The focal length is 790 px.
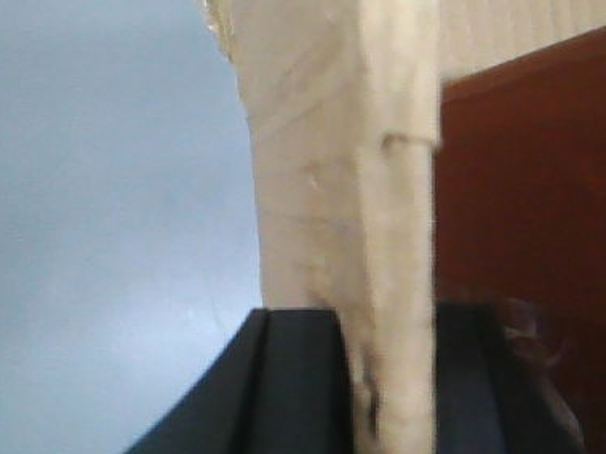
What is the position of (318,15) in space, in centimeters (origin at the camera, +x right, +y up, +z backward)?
(0.2, 2.9, -10.8)

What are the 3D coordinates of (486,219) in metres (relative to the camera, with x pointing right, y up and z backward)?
(0.051, 0.002, -0.217)

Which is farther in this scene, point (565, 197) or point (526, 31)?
point (526, 31)

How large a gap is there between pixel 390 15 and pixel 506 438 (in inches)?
1.82

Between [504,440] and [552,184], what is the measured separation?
0.100 meters

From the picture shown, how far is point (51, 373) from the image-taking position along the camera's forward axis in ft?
3.709

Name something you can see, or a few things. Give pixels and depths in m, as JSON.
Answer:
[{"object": "red-brown panel", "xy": [600, 262], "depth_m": 0.157}, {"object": "brown cardboard box", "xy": [344, 71], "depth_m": 0.097}]

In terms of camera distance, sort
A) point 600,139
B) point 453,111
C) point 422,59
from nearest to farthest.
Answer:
point 422,59 → point 600,139 → point 453,111

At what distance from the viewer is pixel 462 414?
0.085 m

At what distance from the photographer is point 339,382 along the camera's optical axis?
0.094m

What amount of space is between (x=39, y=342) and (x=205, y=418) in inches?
42.44

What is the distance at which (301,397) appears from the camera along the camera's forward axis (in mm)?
91

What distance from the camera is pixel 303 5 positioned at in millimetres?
117

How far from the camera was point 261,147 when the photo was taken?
190 mm

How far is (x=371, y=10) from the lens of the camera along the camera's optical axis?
0.086 meters

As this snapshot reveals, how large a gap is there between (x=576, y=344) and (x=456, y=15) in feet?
0.452

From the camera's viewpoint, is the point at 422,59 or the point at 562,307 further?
the point at 562,307

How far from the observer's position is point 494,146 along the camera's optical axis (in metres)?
0.200
